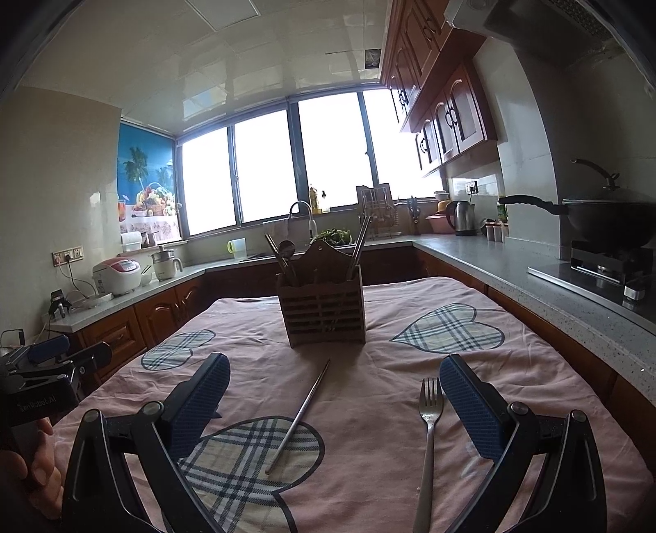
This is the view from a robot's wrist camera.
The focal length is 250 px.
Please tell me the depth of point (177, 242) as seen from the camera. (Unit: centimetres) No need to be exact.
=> ~211 centimetres
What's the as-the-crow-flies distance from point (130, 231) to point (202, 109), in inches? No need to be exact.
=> ~52 inches
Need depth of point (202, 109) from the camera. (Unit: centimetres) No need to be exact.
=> ~175 centimetres
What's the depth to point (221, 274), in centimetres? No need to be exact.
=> ~163 centimetres
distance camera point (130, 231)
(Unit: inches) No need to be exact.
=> ~62 inches
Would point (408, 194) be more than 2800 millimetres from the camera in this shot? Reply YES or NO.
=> NO
